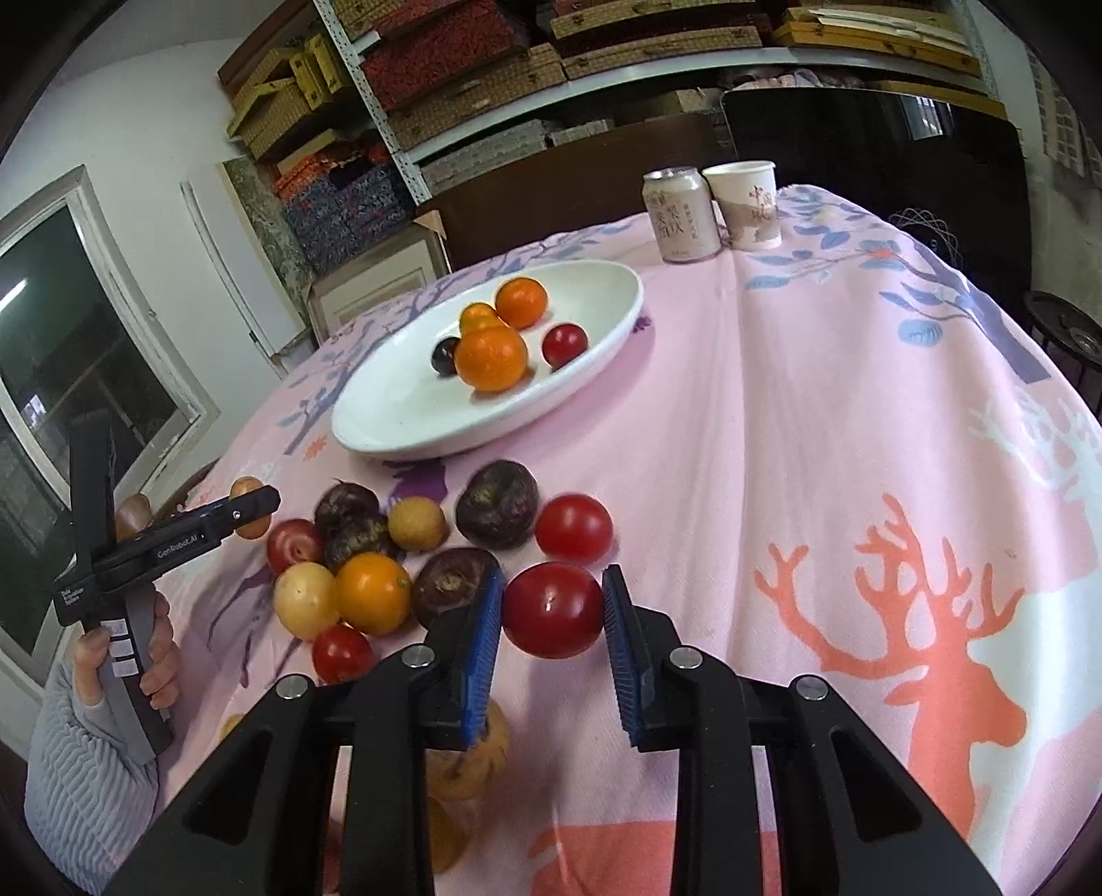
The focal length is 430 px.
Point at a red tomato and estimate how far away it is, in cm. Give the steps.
Location: (572, 524)
Edge pixels: (537, 518), (613, 537)
Size in pixels = sqrt((613 - 537)^2 + (537 - 518)^2) = 78 px
Real size ≈ 3.0 cm
Distance from the camera = focal length * real size / size in pixels = 430 * 3.0 / 78 = 16.5 cm
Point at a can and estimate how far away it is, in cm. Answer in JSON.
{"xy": [675, 194], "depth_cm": 31.1}
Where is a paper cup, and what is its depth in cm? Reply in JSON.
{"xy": [744, 188], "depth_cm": 28.9}
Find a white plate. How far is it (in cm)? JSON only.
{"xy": [396, 412], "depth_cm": 31.9}
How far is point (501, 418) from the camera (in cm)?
21.1
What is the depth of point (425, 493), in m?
0.241
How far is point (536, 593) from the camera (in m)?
0.109
